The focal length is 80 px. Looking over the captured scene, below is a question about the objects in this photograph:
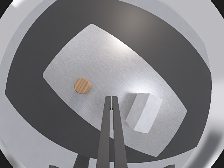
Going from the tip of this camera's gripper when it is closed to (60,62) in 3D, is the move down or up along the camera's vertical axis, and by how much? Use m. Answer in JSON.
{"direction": "up", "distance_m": 0.089}

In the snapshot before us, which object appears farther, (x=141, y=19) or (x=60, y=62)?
(x=141, y=19)

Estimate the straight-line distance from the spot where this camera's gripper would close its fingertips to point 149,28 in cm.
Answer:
36.9

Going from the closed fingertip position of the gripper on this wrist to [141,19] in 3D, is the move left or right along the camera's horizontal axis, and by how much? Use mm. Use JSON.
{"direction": "right", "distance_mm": 141}

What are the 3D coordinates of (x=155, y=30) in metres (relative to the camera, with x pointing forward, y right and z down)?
(0.283, 0.206, -0.251)

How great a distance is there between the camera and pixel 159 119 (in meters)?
0.242

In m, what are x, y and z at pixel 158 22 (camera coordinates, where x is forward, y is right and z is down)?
(0.297, 0.252, -0.332)

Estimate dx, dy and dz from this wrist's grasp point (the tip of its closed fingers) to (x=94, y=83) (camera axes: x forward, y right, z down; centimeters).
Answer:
(12.7, -5.0, -2.0)

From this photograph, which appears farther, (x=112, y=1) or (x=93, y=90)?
(x=112, y=1)

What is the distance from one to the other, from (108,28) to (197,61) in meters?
0.636

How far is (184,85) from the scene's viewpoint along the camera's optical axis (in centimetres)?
27.4

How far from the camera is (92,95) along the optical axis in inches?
8.89

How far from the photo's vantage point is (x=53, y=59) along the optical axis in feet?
0.726

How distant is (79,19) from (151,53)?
1.098ft

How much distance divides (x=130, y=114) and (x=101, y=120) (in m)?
0.089

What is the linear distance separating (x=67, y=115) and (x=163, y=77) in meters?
0.360

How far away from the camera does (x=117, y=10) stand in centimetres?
27.3

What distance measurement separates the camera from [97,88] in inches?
9.03

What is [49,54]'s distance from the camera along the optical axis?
22.1 cm

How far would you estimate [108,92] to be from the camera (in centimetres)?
23.2

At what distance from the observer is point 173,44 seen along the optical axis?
29.1 cm

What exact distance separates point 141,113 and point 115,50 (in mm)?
204

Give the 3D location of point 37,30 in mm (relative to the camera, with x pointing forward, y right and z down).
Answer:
(220, -383, -276)

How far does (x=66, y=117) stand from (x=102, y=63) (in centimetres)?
20.5
